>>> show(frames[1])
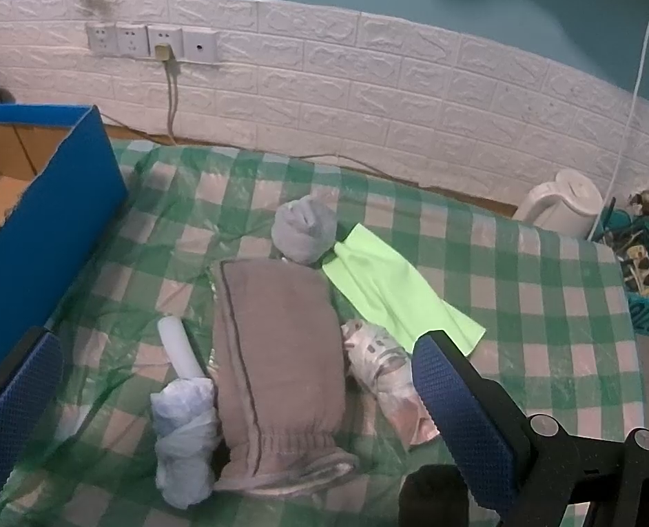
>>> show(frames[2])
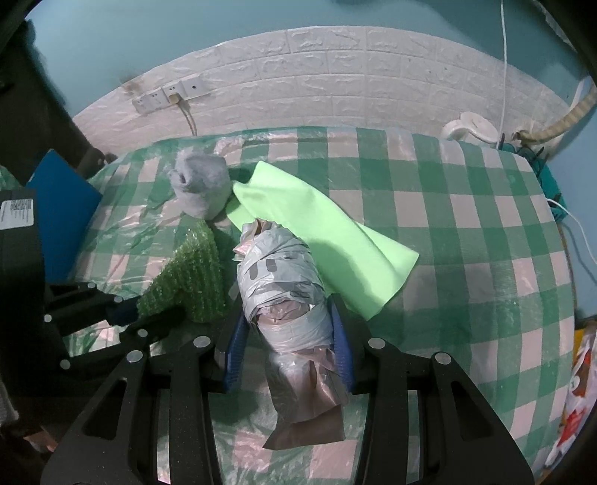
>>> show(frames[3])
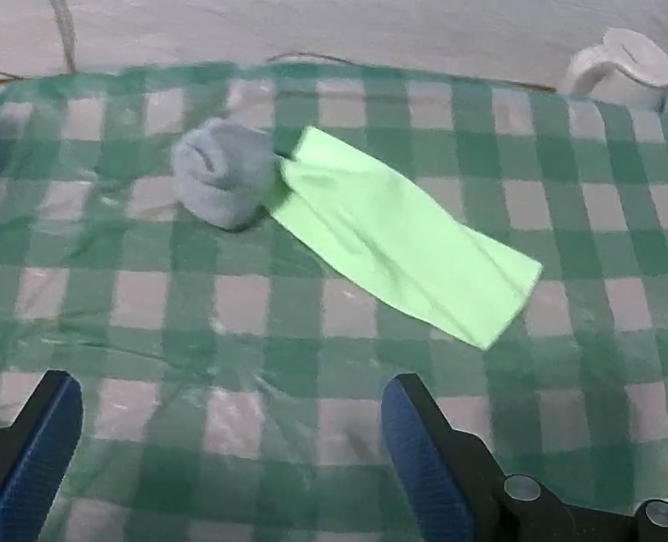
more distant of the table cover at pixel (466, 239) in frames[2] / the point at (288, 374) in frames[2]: the table cover at pixel (466, 239) in frames[2]
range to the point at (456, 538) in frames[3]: 8 cm
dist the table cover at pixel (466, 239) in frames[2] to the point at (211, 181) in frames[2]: 23 cm
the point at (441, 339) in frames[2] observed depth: 13 cm
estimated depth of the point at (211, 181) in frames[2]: 19 cm
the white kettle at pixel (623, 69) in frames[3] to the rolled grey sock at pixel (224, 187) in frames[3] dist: 59 cm
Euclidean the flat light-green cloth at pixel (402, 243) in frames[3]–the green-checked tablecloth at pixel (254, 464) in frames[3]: 14 cm
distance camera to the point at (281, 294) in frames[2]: 9 cm
